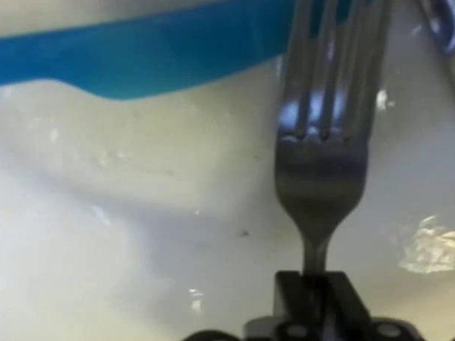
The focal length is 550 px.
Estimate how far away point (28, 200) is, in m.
0.174
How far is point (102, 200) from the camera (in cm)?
17.5
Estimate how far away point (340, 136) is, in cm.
15.1
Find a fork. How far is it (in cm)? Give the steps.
Position in the image: (335, 52)
Endpoints: (280, 117), (370, 130)
Span in pixels = √((370 − 280)² + (130 − 117)²) = 91 px
Real span ≈ 2.5 cm
Distance = focal length × real span / span in pixels = 550 × 2.5 / 91 = 15.1 cm
